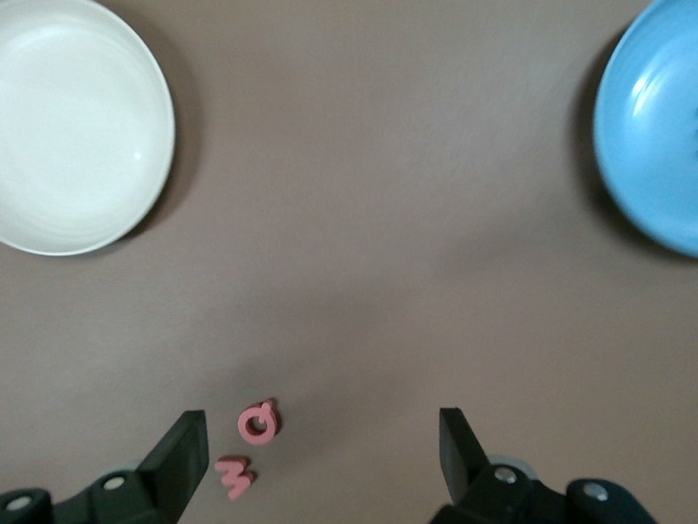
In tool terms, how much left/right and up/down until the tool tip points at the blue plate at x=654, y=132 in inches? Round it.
right 9 inches / up 5 inches
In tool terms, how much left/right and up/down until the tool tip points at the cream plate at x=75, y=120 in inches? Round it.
left 8 inches / up 6 inches
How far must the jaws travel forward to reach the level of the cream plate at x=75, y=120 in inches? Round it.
8 inches
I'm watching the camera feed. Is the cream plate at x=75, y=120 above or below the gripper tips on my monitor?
above
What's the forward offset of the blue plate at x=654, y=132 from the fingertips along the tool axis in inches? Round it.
6 inches
